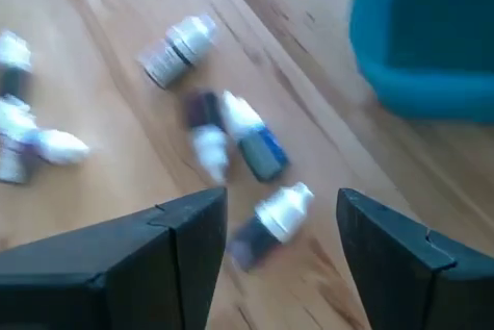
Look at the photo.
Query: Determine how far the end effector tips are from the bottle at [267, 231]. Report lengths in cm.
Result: 5.1 cm
